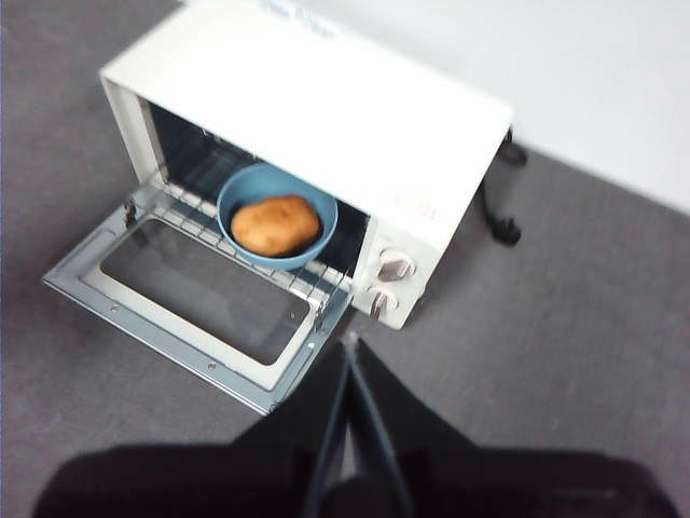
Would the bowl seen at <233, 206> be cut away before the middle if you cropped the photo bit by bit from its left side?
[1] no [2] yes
[2] yes

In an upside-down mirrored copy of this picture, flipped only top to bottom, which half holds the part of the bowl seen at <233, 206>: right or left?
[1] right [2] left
[2] left

